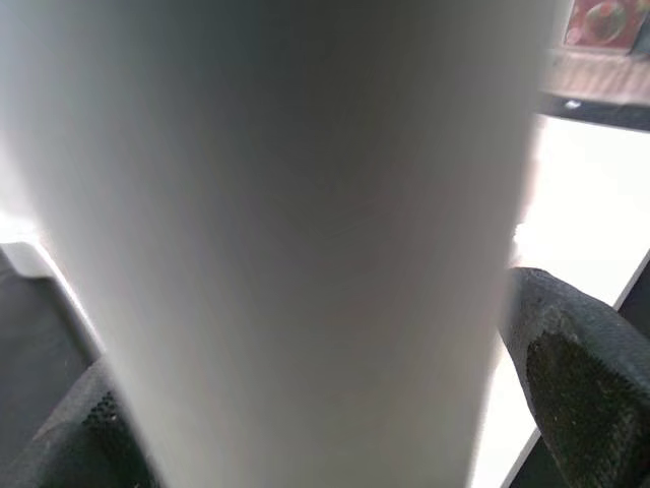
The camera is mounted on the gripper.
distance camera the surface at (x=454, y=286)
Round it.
6 cm
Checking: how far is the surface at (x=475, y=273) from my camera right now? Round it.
6 cm
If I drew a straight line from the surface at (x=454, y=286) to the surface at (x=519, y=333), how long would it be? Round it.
3 cm
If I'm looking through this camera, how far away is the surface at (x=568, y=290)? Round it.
7 cm
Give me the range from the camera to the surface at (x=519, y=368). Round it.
8 cm
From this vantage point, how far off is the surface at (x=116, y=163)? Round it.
4 cm
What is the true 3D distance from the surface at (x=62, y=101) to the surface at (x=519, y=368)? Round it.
9 cm
